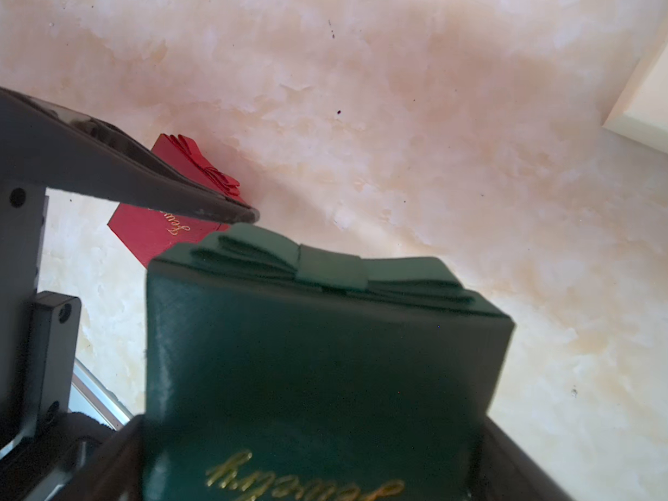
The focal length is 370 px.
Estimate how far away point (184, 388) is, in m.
0.078
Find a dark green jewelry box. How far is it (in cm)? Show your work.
Position in the image: (275, 387)
Opposite edges: (146, 391), (486, 409)
Apparent size = sqrt((486 - 146)^2 + (409 - 391)^2) = 340 px
Physical size ≈ 7.4 cm
Distance = focal length * physical size / apparent size = 370 * 7.4 / 340 = 8.1 cm
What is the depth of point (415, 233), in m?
0.251
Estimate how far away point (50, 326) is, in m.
0.129
